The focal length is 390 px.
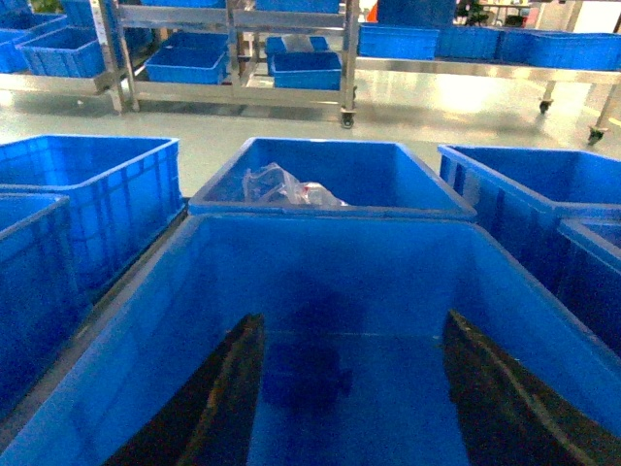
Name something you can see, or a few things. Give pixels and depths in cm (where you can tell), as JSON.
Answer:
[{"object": "clear bag", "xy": [282, 185]}, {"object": "dim dark-blue blotch", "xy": [303, 373], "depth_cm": 43.7}, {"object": "blue bin", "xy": [543, 321], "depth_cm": 29.9}]

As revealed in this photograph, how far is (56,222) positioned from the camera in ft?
1.498

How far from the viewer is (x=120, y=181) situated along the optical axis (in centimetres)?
63.5

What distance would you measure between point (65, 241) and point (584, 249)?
601mm

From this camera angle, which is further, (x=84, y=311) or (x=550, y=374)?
(x=84, y=311)

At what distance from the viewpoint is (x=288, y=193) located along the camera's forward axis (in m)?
0.675

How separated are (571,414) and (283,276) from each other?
0.415 metres

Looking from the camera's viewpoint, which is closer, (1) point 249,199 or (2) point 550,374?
(2) point 550,374

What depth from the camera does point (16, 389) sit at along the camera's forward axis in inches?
15.76

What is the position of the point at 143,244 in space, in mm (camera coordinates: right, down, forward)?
(-327, 5, 721)

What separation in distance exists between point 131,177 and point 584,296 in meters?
0.690

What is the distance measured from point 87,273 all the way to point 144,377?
0.339 m

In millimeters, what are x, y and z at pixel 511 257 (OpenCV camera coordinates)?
(183, 16, 368)

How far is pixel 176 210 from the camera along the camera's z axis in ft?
2.903

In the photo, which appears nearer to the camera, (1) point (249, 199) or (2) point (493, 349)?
(2) point (493, 349)

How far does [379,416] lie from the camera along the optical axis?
393mm

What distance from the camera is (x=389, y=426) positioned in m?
0.383

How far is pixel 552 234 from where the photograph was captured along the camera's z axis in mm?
484
